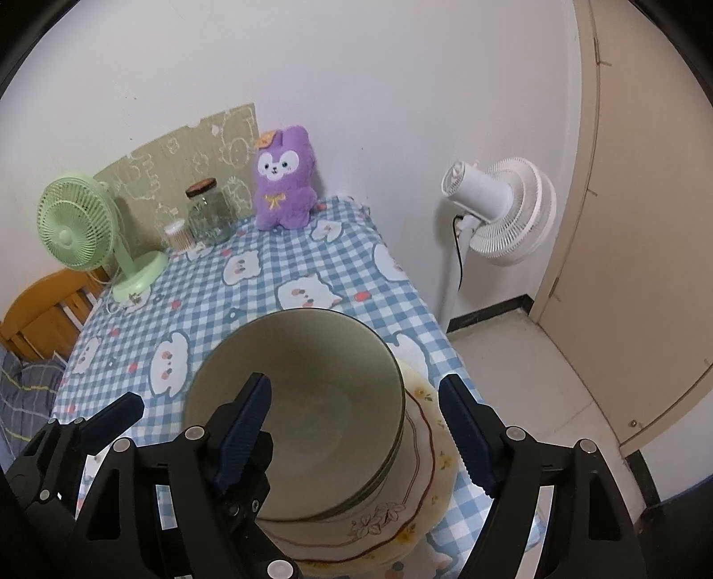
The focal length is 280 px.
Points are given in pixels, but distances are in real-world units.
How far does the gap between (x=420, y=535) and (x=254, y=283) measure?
409 millimetres

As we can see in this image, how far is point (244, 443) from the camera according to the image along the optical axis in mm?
79

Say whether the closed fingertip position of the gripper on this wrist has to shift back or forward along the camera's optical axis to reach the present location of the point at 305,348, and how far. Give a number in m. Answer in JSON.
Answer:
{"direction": "forward", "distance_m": 0.043}

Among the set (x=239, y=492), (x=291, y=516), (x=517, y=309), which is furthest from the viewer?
(x=517, y=309)

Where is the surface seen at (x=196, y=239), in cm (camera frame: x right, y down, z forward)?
(-38.4, -16.1, 57.5)

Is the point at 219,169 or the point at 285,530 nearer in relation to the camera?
the point at 285,530

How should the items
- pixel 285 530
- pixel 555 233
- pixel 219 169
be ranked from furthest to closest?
pixel 555 233 > pixel 219 169 > pixel 285 530

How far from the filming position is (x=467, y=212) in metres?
0.601

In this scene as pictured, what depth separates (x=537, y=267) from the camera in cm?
104.9

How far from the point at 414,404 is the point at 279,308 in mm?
243

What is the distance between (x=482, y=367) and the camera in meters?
1.075

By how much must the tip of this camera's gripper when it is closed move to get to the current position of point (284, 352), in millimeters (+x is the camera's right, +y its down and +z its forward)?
(-47, -6, 43)

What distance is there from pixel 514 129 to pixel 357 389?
89.5cm

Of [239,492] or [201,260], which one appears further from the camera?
[201,260]

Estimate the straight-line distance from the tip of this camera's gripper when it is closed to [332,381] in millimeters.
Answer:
41

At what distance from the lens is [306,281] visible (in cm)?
41.7

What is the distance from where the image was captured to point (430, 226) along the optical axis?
0.788 meters

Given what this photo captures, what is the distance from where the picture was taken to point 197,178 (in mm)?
514

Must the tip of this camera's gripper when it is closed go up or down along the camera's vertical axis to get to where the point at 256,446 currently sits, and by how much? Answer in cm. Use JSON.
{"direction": "down", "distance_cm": 2.0}

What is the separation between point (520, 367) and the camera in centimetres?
103.9

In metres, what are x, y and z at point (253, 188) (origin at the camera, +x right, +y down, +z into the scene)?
(-0.240, -0.279, 0.578)

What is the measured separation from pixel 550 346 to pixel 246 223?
1357 mm

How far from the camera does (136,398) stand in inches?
4.91

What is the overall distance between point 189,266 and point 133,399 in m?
0.462

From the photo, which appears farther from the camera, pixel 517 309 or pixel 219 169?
pixel 517 309

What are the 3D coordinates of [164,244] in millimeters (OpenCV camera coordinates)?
(-501, -162, 585)

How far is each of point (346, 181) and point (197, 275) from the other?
41.4 cm
